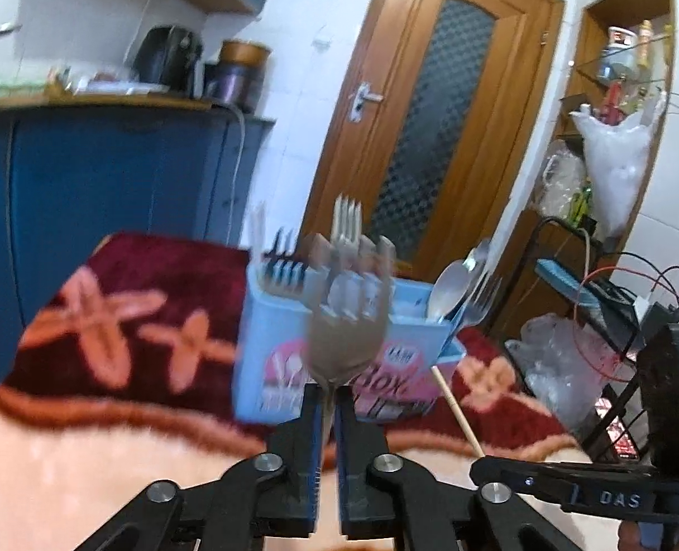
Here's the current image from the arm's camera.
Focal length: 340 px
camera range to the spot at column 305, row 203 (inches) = 63.0
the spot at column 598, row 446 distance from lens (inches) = 14.6
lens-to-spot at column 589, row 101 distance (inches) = 34.1
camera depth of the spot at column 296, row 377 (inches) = 9.0
